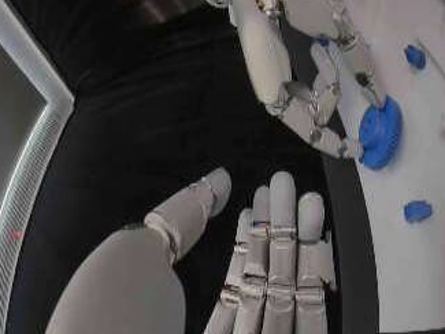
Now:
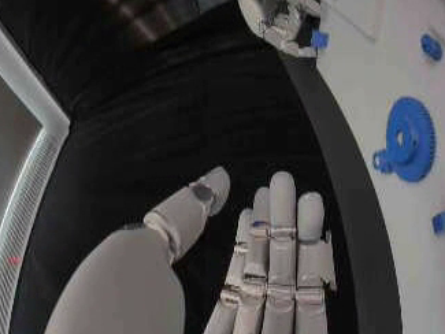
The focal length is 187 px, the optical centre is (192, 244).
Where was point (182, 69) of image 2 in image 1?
[190, 53]
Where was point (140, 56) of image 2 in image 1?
[148, 37]
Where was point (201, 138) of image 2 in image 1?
[206, 124]
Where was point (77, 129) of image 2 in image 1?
[81, 106]
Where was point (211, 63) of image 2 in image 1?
[219, 50]
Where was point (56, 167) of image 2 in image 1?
[60, 143]
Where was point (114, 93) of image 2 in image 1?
[120, 72]
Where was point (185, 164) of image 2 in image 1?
[188, 148]
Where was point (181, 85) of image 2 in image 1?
[188, 69]
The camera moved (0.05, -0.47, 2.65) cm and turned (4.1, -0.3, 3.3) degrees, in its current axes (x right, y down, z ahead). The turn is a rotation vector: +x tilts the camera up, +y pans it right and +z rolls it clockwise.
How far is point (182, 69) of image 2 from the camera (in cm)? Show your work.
In image 1: (190, 53)
Lens distortion: too large to triangulate
Depth ≈ 103.4 cm
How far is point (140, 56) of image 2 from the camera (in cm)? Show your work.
In image 1: (148, 37)
Lens distortion: too large to triangulate
Depth ≈ 101.1 cm
